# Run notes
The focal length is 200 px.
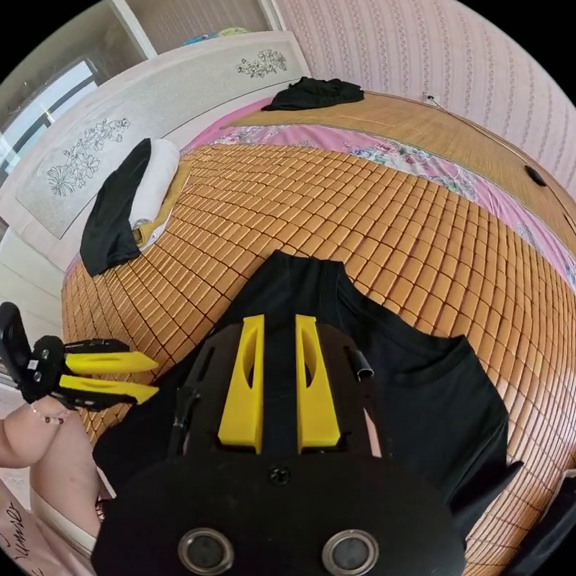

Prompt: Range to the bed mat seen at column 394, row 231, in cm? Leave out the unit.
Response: 32.4

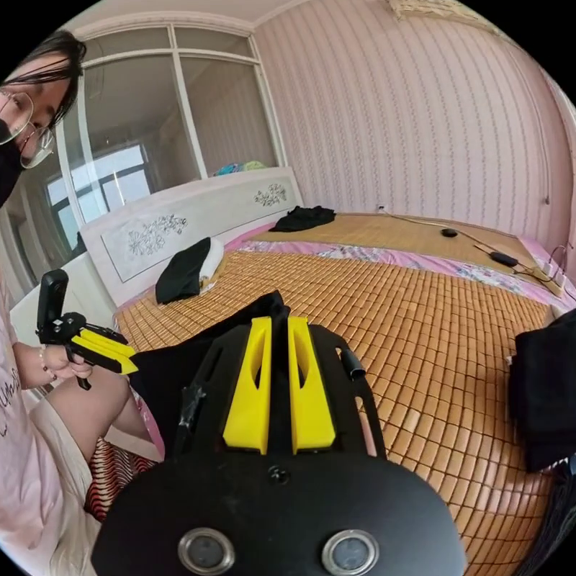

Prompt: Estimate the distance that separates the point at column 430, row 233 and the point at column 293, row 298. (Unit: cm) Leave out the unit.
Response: 107.6

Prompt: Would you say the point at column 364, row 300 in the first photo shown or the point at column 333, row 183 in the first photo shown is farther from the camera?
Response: point at column 333, row 183 in the first photo shown

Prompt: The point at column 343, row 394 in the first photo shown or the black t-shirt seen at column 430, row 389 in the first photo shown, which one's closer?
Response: point at column 343, row 394 in the first photo shown

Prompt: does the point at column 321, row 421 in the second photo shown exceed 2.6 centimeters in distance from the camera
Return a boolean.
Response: True

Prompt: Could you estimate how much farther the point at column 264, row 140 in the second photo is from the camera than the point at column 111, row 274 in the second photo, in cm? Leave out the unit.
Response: 92.9

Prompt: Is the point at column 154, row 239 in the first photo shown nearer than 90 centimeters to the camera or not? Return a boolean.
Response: True

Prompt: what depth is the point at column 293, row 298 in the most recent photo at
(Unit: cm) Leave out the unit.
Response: 71.5

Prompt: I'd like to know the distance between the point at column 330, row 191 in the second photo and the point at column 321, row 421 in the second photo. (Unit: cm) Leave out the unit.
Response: 229.5

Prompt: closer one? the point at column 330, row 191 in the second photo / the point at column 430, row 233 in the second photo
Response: point at column 430, row 233 in the second photo

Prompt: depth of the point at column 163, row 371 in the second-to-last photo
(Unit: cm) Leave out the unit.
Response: 26.4

